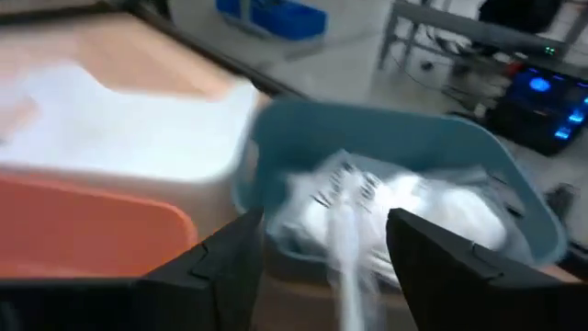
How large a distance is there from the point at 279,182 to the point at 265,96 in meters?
0.18

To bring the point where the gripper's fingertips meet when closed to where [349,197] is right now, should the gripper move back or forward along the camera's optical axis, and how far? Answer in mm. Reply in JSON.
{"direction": "forward", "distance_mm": 97}

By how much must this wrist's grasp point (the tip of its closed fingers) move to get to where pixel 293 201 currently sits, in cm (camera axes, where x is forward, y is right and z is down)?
(11.3, -1.2, 0.8)

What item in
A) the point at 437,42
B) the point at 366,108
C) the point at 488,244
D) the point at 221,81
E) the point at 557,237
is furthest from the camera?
the point at 437,42

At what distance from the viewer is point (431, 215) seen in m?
0.21

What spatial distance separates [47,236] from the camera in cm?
18.5

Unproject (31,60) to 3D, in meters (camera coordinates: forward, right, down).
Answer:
(0.434, -0.388, -0.155)

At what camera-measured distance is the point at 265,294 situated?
0.20m

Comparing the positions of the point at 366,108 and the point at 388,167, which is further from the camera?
the point at 366,108

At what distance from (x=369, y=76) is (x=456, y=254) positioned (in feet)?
8.66

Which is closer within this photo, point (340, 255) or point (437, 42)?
point (340, 255)

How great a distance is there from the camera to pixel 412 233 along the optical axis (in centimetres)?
8.5

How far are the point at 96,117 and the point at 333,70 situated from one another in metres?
2.43

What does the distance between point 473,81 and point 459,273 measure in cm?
308.3

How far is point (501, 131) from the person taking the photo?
2.01 m

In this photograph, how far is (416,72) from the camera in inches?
105.22

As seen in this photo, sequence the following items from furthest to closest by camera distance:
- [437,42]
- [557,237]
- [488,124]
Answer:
1. [437,42]
2. [488,124]
3. [557,237]

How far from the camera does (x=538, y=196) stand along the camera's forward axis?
0.20 meters

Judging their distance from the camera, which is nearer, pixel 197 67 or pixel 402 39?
pixel 197 67

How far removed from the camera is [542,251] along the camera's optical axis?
176 mm

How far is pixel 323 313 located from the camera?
0.19 m

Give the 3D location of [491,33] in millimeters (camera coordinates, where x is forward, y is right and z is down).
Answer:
(2036, 1348, -915)

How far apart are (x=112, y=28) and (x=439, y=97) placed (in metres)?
2.35

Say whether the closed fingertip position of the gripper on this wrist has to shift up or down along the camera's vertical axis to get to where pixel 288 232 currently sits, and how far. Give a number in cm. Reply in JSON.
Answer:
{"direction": "down", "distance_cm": 2.7}

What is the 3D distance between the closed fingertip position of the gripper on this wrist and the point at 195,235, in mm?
84

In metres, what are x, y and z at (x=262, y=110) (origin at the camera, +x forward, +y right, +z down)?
(0.251, -0.028, -0.047)

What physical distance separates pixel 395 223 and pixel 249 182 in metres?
0.14
